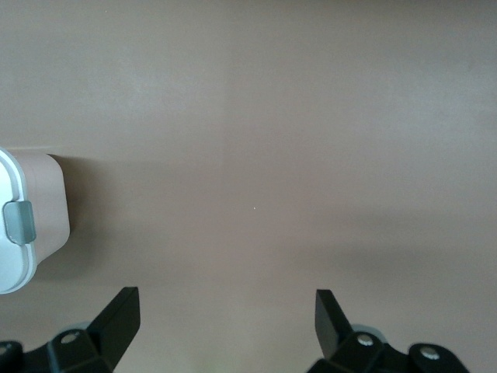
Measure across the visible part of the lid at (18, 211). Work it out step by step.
Real size ≈ 19.6 cm
Endpoints: (18, 163), (18, 288)
Size in the image = 288 - 163 = 125 px
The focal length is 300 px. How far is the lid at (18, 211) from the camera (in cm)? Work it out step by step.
Depth = focal length · real size / size in the image = 300 · 19.6 / 125 = 47.0 cm
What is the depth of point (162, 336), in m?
0.636
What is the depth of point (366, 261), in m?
0.596
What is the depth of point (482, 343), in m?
0.615
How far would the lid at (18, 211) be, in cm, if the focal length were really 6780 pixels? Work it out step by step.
Depth = focal length · real size / size in the image = 6780 · 19.6 / 125 = 1063.1 cm
